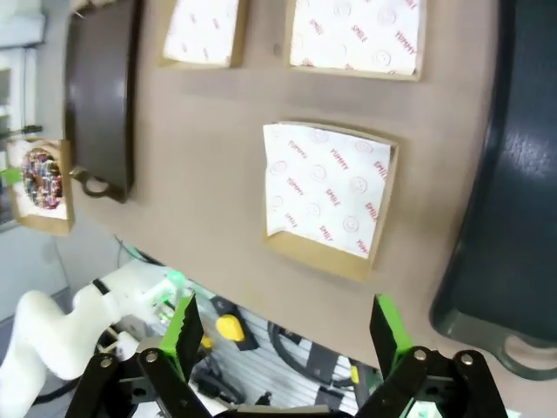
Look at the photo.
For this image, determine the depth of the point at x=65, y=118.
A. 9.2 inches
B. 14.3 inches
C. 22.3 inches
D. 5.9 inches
C.
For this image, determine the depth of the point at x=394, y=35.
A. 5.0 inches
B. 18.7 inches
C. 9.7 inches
C.
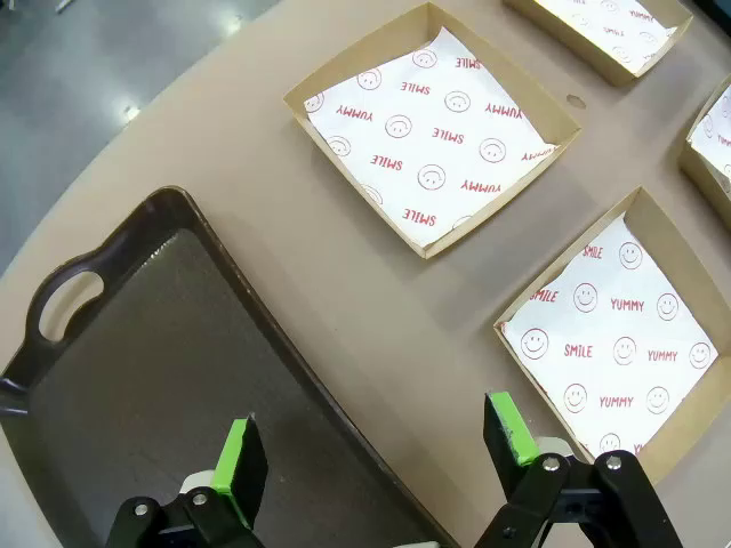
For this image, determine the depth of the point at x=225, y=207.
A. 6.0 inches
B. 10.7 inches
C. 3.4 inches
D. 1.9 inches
B.
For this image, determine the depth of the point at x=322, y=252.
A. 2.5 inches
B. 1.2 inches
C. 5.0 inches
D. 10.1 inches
D.
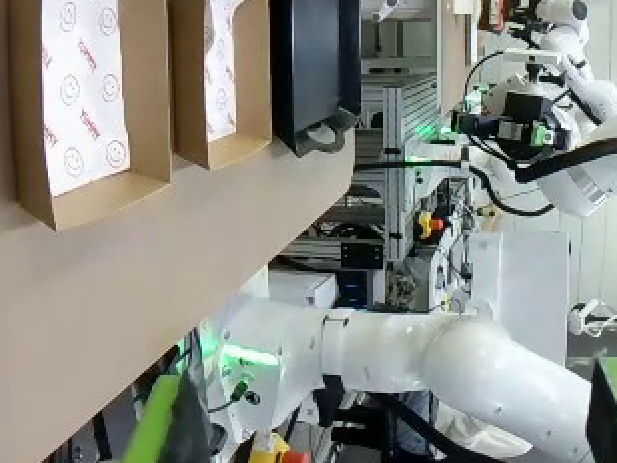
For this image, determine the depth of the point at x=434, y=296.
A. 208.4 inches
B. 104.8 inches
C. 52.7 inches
B.
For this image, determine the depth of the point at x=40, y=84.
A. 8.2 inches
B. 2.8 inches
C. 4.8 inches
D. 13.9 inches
D.
